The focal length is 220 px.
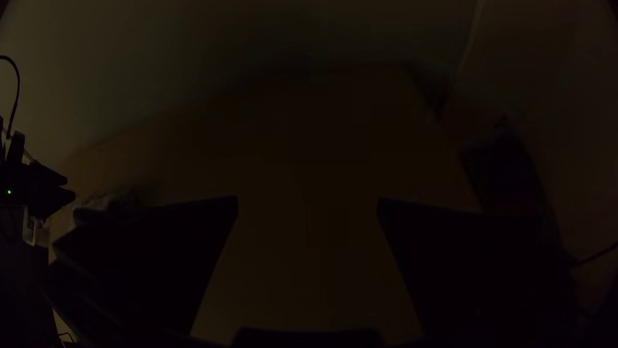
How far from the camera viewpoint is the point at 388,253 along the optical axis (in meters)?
0.25

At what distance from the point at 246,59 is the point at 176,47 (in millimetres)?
152

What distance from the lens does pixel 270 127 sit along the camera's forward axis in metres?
0.39

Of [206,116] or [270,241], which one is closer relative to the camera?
[270,241]

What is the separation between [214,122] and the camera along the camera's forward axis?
16.46 inches

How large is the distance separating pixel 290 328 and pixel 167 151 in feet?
1.30

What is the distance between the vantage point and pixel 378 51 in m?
0.46

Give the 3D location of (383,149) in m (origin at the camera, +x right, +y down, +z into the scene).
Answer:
(0.119, 0.003, 0.336)

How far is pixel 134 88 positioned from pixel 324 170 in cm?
47.1

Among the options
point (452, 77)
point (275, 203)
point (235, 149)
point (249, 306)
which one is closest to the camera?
point (249, 306)

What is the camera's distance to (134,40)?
0.30m

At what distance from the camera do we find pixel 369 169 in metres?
0.32

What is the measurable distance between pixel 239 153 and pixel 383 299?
0.32 metres

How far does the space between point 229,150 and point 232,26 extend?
232mm

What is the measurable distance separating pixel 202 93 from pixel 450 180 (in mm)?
529

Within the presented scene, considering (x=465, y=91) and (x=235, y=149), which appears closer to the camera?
(x=235, y=149)

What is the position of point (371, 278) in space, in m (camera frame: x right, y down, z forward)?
(0.081, 0.166, 0.237)

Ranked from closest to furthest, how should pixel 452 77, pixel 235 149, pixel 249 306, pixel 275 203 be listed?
pixel 249 306 < pixel 275 203 < pixel 235 149 < pixel 452 77

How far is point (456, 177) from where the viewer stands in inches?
11.38

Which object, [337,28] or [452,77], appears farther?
[452,77]

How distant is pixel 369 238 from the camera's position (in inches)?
10.48

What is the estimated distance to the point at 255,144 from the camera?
1.228 feet

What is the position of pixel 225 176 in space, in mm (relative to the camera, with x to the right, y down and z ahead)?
(-135, 48, 346)
